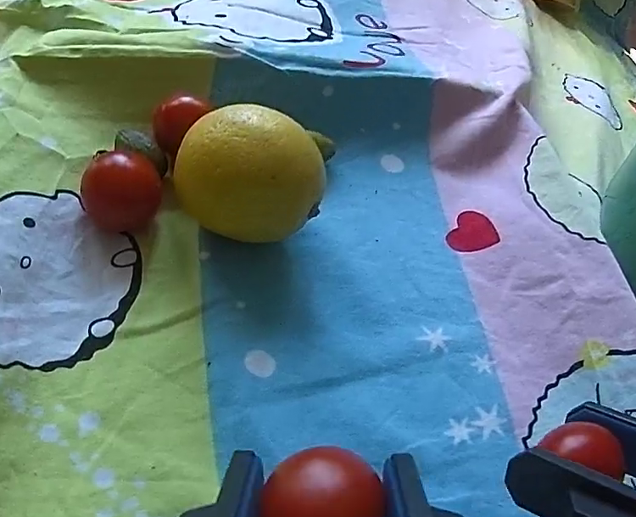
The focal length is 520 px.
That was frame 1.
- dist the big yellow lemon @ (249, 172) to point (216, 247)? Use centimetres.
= 4.2
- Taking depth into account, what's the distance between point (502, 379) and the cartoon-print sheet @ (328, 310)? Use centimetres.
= 7.9
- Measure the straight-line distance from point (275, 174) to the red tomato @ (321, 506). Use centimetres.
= 11.6
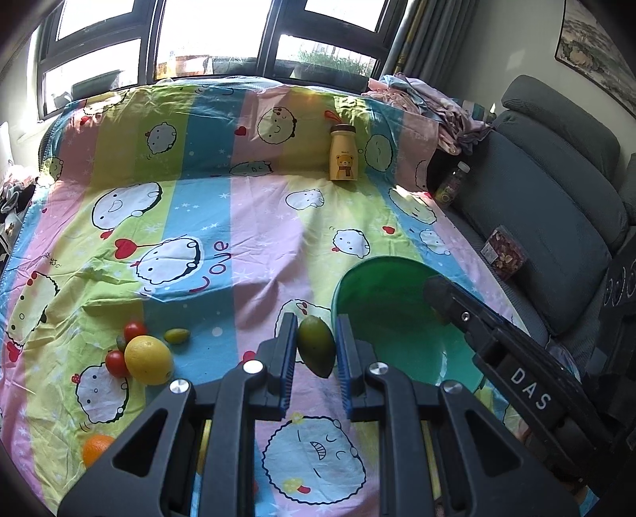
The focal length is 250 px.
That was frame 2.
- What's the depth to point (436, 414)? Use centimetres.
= 6.1
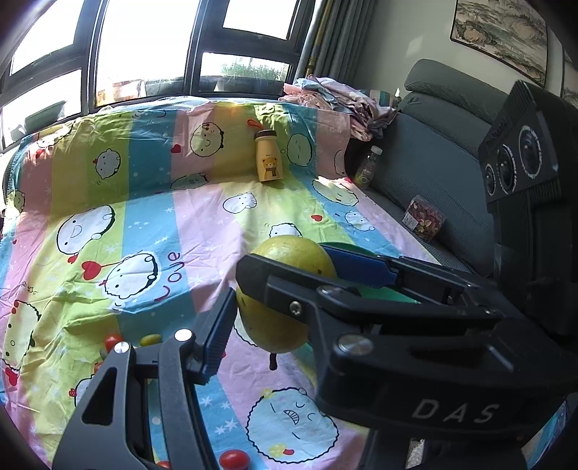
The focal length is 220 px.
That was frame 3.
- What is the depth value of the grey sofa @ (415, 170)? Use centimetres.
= 66.4
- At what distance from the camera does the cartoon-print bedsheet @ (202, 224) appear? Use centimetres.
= 40.6
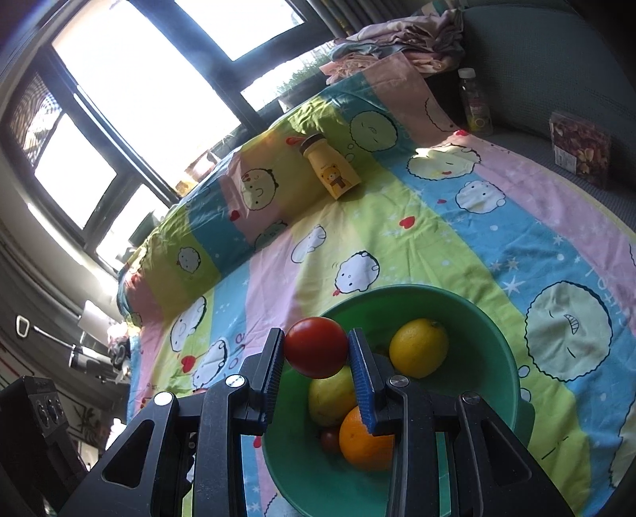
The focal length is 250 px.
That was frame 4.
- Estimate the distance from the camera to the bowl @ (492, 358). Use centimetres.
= 13.5
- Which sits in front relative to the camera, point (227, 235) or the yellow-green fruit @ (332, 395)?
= yellow-green fruit @ (332, 395)
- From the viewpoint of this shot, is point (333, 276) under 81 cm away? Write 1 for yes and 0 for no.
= 1
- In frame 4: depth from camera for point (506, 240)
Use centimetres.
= 23.8
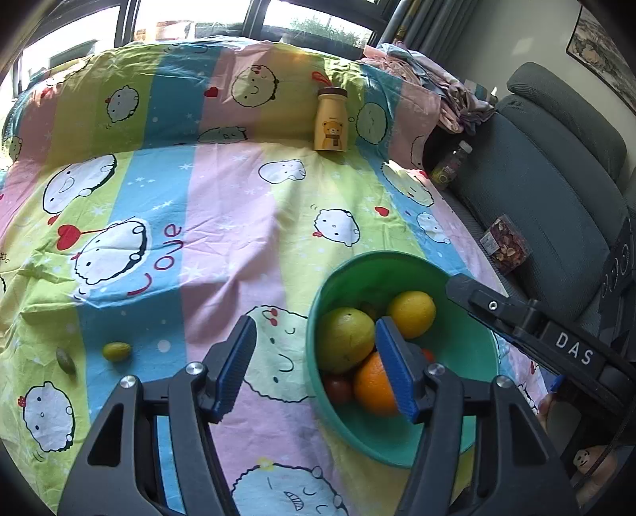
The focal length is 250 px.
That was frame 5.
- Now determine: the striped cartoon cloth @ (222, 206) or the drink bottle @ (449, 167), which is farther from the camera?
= drink bottle
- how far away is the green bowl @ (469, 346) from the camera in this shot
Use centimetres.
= 22.6
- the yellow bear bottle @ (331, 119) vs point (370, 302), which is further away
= yellow bear bottle @ (331, 119)
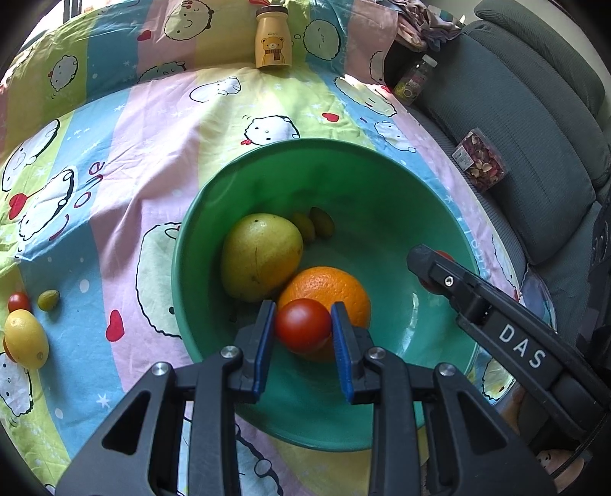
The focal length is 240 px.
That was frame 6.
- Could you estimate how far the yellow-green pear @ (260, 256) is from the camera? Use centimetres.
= 14.1
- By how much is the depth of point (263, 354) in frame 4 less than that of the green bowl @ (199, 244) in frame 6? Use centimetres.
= 2.6
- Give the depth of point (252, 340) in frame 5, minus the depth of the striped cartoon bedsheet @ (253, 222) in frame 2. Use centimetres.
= -28.3
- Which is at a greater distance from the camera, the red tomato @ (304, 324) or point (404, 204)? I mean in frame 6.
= point (404, 204)
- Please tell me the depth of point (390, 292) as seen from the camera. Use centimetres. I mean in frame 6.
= 20.4
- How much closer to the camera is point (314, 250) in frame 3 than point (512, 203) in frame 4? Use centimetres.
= 14.9
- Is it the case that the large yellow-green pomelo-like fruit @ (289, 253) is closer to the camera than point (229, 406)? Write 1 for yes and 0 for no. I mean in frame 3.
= 1
